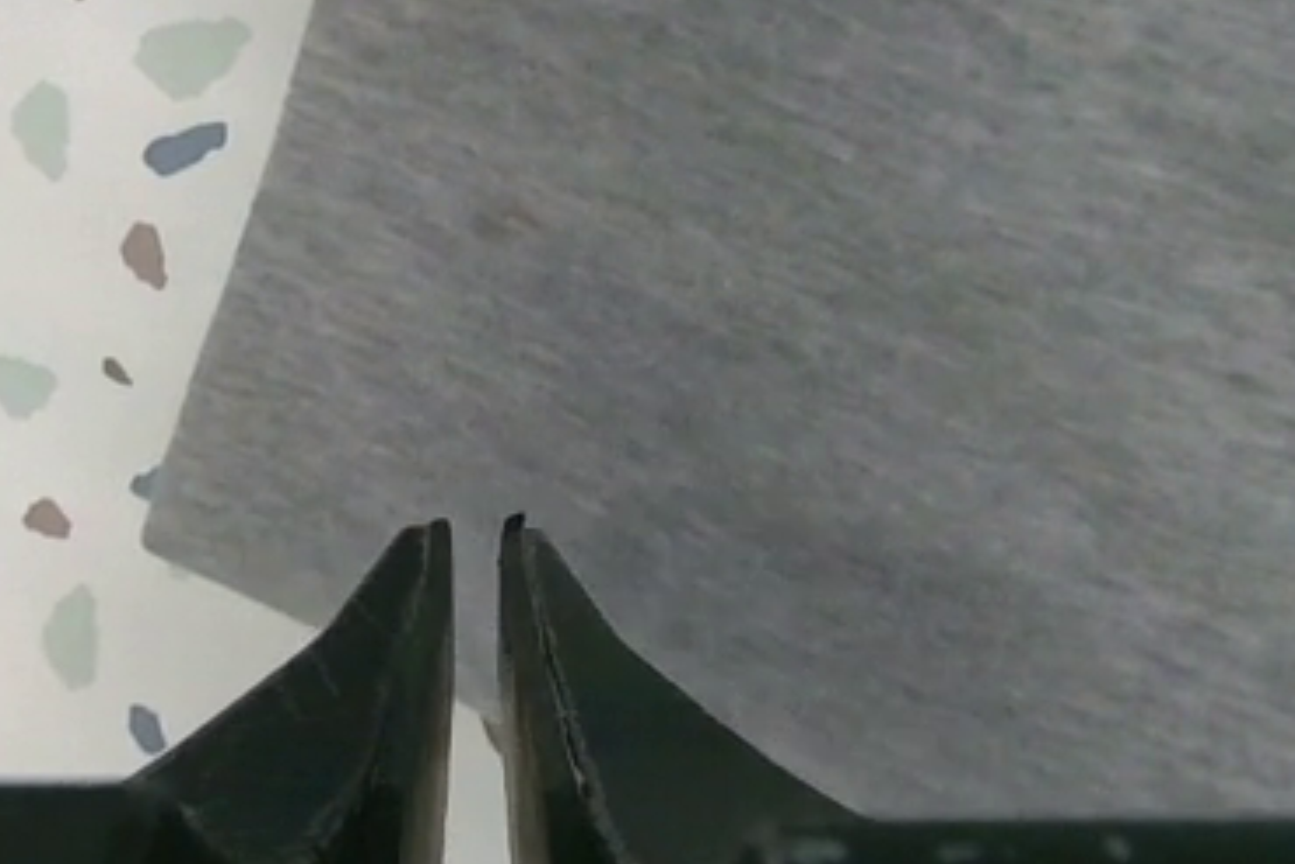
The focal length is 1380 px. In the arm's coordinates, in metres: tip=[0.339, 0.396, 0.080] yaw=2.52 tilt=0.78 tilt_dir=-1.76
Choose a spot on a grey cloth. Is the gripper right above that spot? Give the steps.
Grey cloth: at (925, 148)
Spot straight below the gripper: (614, 461)
Error right in the image ≈ 0.040 m
Error up in the image ≈ 0.044 m
Image right, in the arm's axes = (cos(yaw), sin(yaw)) = (cos(2.52), sin(2.52)) = (-0.813, 0.582)
Image up, in the arm's axes = (-sin(yaw), cos(yaw)) = (-0.582, -0.813)
Move = error right × image right + error up × image up = 0.040 × (-0.813, 0.582) + 0.044 × (-0.582, -0.813) = (-0.058, -0.012) m
New position = tip + move = (0.339, 0.396) + (-0.058, -0.012) = (0.281, 0.384) m
Distance to move = √((-0.058)² + (-0.012)²) = 0.059 m
Lined up (within 0.02 m)? 0.059 ≥ 0.02, so no
